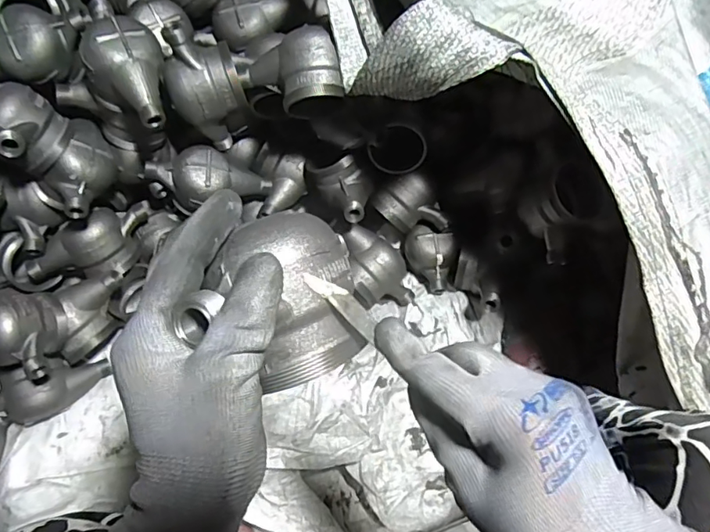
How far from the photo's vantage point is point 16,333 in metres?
0.615

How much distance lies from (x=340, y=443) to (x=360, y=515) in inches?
4.17

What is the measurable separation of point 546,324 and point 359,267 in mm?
270

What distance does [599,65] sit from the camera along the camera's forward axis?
1.663 feet

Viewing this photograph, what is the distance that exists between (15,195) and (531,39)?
0.626 m

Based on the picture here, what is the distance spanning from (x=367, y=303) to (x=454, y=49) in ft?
1.298

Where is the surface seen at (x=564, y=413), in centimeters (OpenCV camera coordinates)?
(8.7, 6.1, 21.8)

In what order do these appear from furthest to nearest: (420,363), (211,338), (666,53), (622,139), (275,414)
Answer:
(275,414), (666,53), (622,139), (420,363), (211,338)

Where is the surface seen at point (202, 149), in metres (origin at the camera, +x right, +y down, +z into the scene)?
(-0.199, -0.152, 0.686)

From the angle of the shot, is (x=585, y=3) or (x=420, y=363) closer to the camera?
(x=420, y=363)

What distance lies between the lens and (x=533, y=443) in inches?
8.17

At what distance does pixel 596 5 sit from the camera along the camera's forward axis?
1.845 feet

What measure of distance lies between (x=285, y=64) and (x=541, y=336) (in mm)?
479

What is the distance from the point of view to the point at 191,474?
7.76 inches

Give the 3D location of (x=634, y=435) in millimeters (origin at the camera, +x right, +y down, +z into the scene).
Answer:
(205, 124, 385)

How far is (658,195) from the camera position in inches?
16.93

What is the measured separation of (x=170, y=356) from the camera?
0.213 m

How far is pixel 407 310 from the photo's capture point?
30.42 inches

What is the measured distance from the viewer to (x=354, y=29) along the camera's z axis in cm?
55.0

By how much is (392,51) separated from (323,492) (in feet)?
1.684

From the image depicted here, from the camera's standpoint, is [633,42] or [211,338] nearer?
[211,338]

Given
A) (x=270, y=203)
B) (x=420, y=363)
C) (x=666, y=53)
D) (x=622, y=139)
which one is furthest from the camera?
(x=270, y=203)

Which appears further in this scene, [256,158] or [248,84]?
[256,158]
